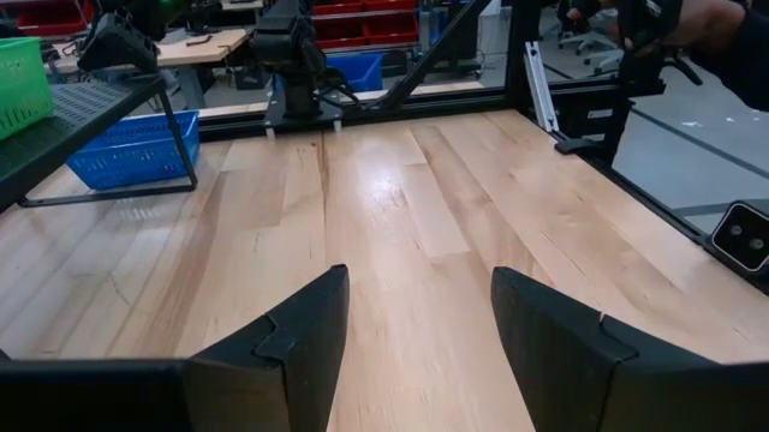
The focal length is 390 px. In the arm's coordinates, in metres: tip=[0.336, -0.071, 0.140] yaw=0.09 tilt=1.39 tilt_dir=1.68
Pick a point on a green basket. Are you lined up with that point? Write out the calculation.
Green basket: at (25, 91)
Spot straight below the gripper: below the image
Offset right in the image ≈ -0.286 m
Offset up in the image ≈ 0.218 m
Image right, in the arm's axes = (cos(yaw), sin(yaw)) = (cos(0.09), sin(0.09)) = (0.996, 0.090)
Image up, in the arm's axes = (-sin(yaw), cos(yaw)) = (-0.090, 0.996)
Move = offset right × image right + offset up × image up = -0.286 × (0.996, 0.090) + 0.218 × (-0.090, 0.996) = (-0.304, 0.191) m
Target = tip + move = (0.336, -0.071) + (-0.304, 0.191) = (0.032, 0.120) m
Length of the move = √((-0.304)² + 0.191²) = 0.359 m
Lined up (within 0.02 m)? 0.359 ≥ 0.02, so no
